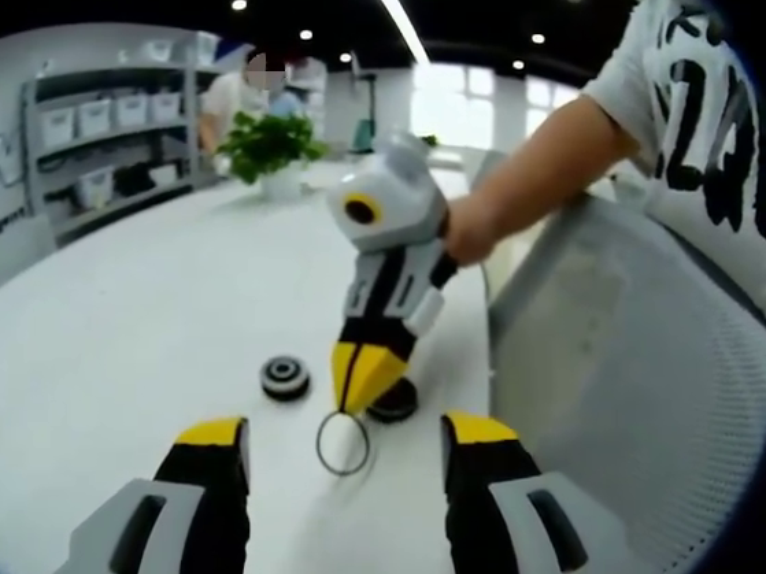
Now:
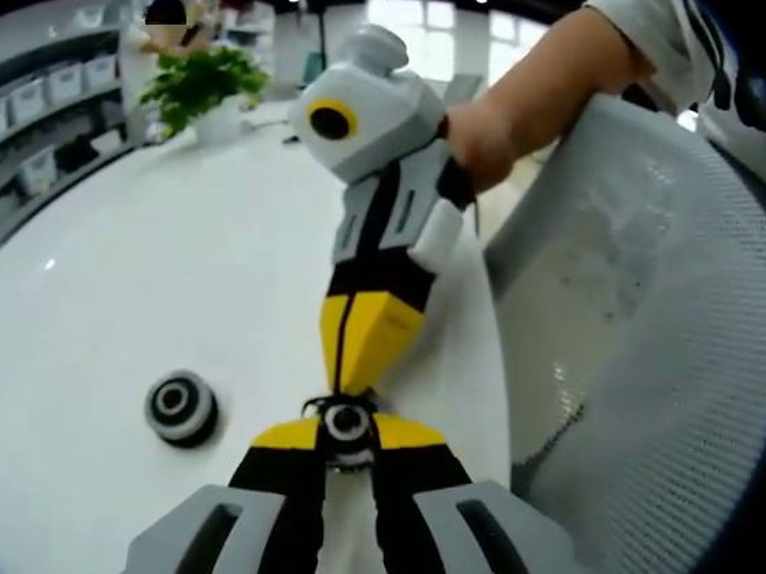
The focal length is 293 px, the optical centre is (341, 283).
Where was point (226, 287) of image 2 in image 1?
[309, 314]
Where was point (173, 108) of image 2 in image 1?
[245, 163]
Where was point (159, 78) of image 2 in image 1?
[233, 134]
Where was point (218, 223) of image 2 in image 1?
[296, 270]
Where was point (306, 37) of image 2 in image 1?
[357, 101]
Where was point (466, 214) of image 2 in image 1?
[480, 279]
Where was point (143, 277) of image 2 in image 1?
[238, 299]
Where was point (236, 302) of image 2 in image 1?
[317, 323]
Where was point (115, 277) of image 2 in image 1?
[211, 296]
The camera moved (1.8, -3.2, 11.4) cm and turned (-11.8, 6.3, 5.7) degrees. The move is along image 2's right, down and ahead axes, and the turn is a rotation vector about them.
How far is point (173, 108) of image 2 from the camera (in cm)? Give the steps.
In image 1: (245, 163)
Lens distortion: too large to triangulate
Estimated depth: about 56.4 cm
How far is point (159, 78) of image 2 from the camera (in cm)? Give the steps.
In image 1: (233, 134)
Lens distortion: too large to triangulate
Estimated depth: about 51.8 cm
